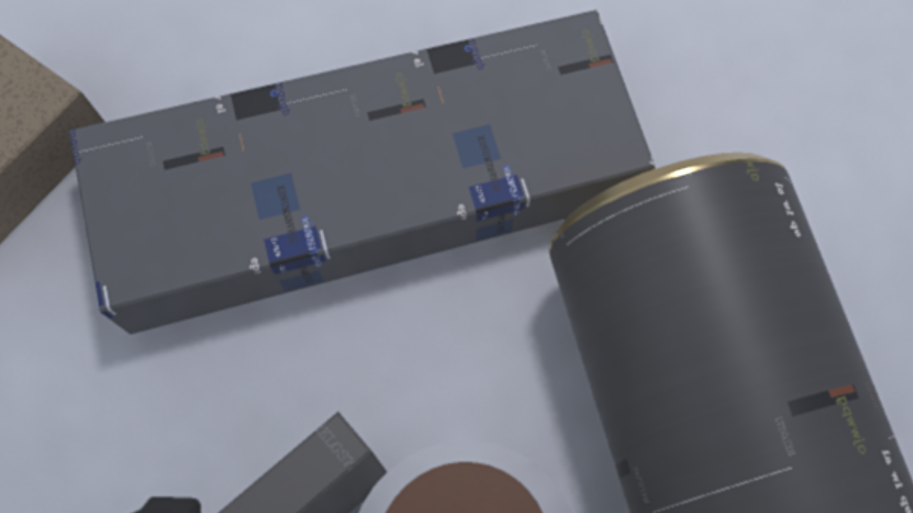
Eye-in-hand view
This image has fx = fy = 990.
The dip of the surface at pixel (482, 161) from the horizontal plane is 0°.
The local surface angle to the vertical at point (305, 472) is 90°.
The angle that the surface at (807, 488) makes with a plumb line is 87°.
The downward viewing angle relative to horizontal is 72°.
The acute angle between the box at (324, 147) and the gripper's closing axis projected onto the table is 20°.
